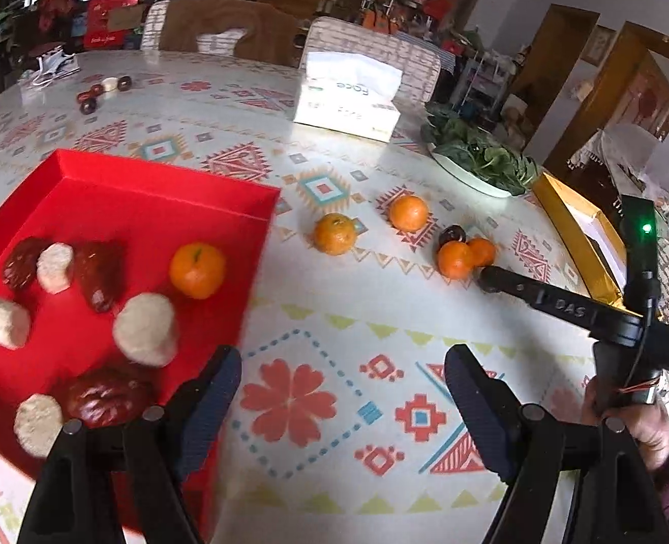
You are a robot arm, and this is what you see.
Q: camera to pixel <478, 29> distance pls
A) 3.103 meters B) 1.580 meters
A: A
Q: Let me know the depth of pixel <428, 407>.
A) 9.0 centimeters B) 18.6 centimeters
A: B
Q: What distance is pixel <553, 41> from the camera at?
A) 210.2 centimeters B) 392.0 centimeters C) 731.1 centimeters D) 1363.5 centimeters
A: A
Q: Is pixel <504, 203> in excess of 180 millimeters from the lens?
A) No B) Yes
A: B
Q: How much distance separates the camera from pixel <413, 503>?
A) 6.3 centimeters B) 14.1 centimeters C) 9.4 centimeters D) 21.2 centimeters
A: B
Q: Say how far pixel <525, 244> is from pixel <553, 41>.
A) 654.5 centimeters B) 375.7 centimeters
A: B
